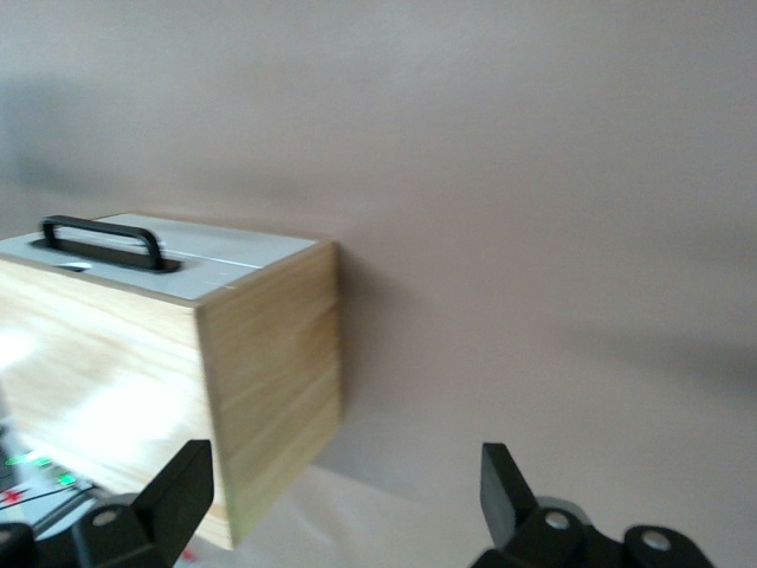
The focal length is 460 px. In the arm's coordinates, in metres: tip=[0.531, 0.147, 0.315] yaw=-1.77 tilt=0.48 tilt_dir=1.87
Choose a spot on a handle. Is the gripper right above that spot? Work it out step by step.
Handle: at (99, 244)
Where the gripper would land: (503, 249)
Error right in the picture ≈ -0.394 m
Error up in the picture ≈ -0.003 m
Picture right, in the arm's axes = (cos(yaw), sin(yaw)) = (cos(-1.77), sin(-1.77)) = (-0.198, -0.980)
Picture up, in the arm's axes = (-sin(yaw), cos(yaw)) = (0.980, -0.198)
Move = error right * picture right + error up * picture up = -0.394 * (-0.198, -0.980) + (-0.003) * (0.980, -0.198) = (0.075, 0.387) m
Goal = tip + move = (0.531, 0.147) + (0.075, 0.387) = (0.606, 0.534) m
Length of the move = sqrt(0.075^2 + 0.387^2) = 0.394 m
Lined up (within 0.02 m)? 0.394 >= 0.02, so no
